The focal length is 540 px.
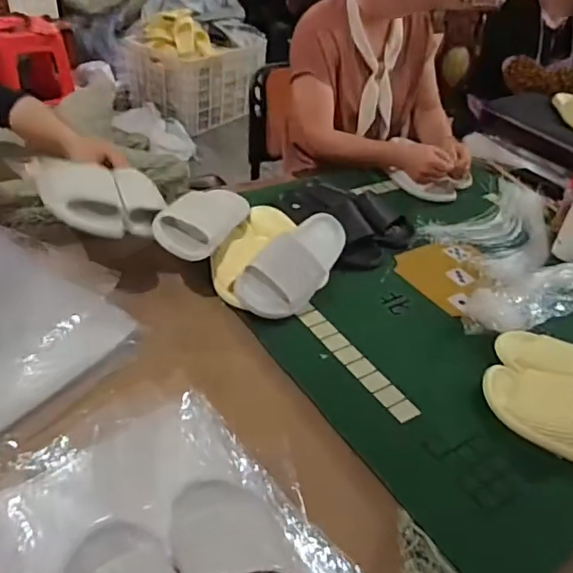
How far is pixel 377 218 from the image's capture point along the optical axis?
43.64 inches

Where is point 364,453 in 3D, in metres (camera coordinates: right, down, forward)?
(0.104, 0.219, 0.716)

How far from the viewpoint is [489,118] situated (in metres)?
1.62

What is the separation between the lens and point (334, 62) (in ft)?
4.31

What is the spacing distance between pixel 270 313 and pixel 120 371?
239 millimetres

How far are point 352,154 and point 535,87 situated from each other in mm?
794

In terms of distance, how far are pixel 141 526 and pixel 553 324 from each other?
75.4 cm

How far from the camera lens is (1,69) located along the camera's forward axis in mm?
2377

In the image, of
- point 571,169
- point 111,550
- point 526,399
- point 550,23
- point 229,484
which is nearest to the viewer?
point 111,550

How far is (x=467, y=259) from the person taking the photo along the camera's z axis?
3.534 feet

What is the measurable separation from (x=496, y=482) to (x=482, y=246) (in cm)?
57.7

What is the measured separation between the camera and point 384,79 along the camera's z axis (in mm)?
1397

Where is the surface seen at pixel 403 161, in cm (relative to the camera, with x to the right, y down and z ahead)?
(27.5, -29.2, 126.3)

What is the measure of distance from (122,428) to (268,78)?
1.19m

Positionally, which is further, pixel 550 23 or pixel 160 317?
pixel 550 23

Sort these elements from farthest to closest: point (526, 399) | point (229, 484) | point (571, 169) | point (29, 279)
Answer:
1. point (571, 169)
2. point (29, 279)
3. point (526, 399)
4. point (229, 484)

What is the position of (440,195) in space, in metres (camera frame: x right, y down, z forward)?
(0.366, -0.215, 1.278)

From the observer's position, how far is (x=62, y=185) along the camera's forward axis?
0.84m

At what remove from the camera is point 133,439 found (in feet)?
2.08

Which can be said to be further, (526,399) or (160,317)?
(160,317)

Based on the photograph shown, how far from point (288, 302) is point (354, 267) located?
8.15 inches

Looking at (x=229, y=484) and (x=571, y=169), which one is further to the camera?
(x=571, y=169)

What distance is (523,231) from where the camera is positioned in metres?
1.18
